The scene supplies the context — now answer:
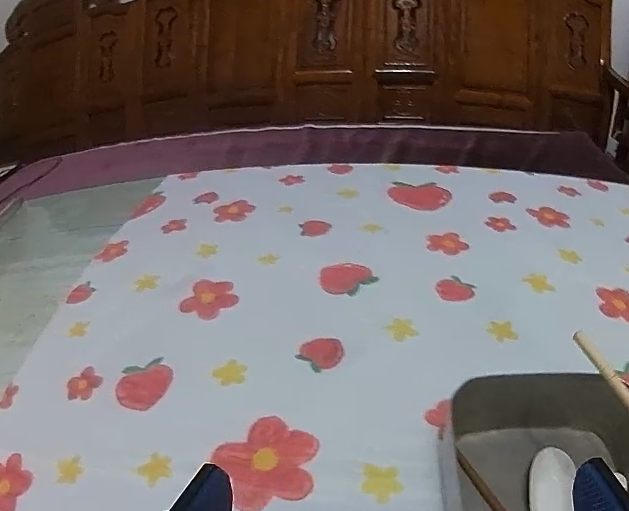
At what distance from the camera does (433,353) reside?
0.327 metres

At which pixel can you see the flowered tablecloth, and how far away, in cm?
(258, 313), 38.6 cm

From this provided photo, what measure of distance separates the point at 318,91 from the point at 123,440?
1119mm

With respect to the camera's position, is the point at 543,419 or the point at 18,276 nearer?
the point at 543,419

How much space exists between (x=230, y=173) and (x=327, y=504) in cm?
52.5

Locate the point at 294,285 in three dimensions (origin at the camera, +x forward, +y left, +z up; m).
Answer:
(0.415, 0.018, -0.027)

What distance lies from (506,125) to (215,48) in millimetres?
866

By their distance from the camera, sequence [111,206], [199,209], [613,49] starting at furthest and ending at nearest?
[613,49] > [111,206] > [199,209]

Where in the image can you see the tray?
(552, 390)

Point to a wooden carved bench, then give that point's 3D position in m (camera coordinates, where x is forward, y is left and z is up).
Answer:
(376, 26), at (1.149, -0.139, 0.648)

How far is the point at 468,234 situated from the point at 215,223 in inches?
11.47

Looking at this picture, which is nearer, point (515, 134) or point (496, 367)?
point (496, 367)

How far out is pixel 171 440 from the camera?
0.281 meters

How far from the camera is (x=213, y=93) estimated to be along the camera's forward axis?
1273 millimetres

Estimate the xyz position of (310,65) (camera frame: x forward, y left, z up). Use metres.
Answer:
(1.210, 0.030, 0.540)

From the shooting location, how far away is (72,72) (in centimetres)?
130.9

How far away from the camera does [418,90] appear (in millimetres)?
1180

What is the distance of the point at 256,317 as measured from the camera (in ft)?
1.252

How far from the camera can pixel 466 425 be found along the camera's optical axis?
0.814 ft

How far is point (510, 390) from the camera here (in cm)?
23.4
